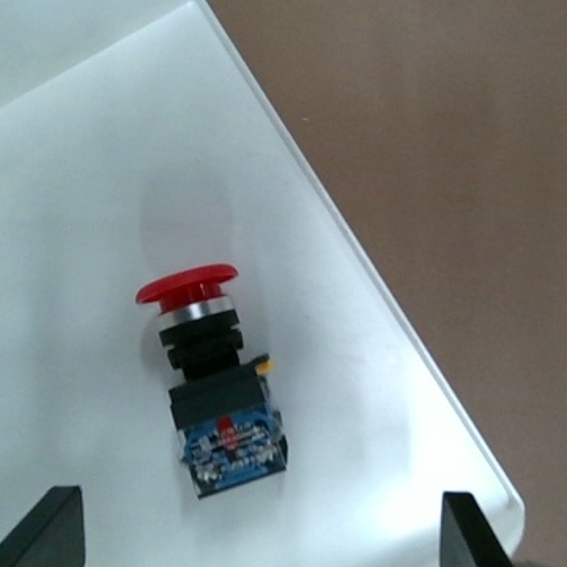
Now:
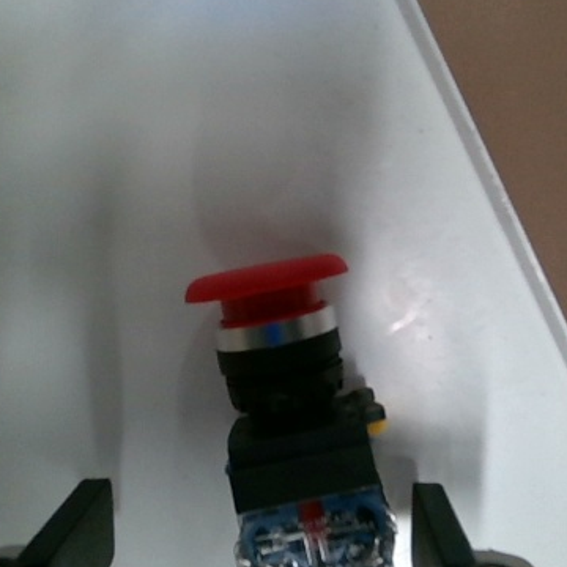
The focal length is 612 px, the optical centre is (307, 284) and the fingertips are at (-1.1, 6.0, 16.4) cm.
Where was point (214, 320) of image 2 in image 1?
[157, 313]
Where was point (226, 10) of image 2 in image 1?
[153, 123]
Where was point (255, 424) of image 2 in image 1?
[185, 373]
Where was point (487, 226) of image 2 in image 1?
[335, 240]
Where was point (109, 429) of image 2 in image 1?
[95, 398]
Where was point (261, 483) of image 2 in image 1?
[191, 409]
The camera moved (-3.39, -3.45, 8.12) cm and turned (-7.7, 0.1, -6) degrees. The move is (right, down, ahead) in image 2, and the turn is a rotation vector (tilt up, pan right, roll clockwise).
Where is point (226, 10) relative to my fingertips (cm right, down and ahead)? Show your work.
Same point in image 1: (153, 123)
Lens distortion: small
Corrected for the turn = (153, 123) rotated by (7.7, -0.1, 6) degrees = (167, 15)
Disparity in x = 167 − 226 = -59 px
Pixels from centre = 167 − 307 = -140 px
Depth = (focal length × move right − pixels from centre × move ahead) ÷ disparity = (612 × (-3.39) − (-140) × 8.12) ÷ (-59) = (-2074.68 − (-1136.8)) ÷ (-59) = -937.88 ÷ (-59) = 15.9 cm
Right of the camera = (x − centre x) × depth ÷ focal length = (226 − 307) × 15.9 ÷ 612 = -2.1 cm
Down from the camera = (y − centre y) × depth ÷ focal length = (10 − 284) × 15.9 ÷ 612 = -7.1 cm
From the fingertips = (right, down, depth) − fingertips = (-2.1, -7.1, 15.9) − (-1.1, 6.0, 16.4) = (-1.0, -13.1, -0.5) cm
Between the fingers? no
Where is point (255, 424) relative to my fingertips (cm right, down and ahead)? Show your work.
Same point in image 1: (185, 373)
Lens distortion: small
Corrected for the turn = (185, 373) rotated by (7.7, -0.1, 6) degrees = (181, 277)
Disparity in y = 277 − 424 = -147 px
Pixels from centre = 277 − 284 = -7 px
Depth = (focal length × move down − pixels from centre × move ahead) ÷ disparity = (612 × (-3.45) − (-7) × 8.12) ÷ (-147) = (-2111.4 − (-56.84)) ÷ (-147) = -2054.56 ÷ (-147) = 14.0 cm
Right of the camera = (x − centre x) × depth ÷ focal length = (255 − 307) × 14.0 ÷ 612 = -1.2 cm
Down from the camera = (y − centre y) × depth ÷ focal length = (424 − 284) × 14.0 ÷ 612 = 3.2 cm
From the fingertips = (right, down, depth) − fingertips = (-1.2, 3.2, 14.0) − (-1.1, 6.0, 16.4) = (-0.1, -2.8, -2.4) cm
Between the fingers? no
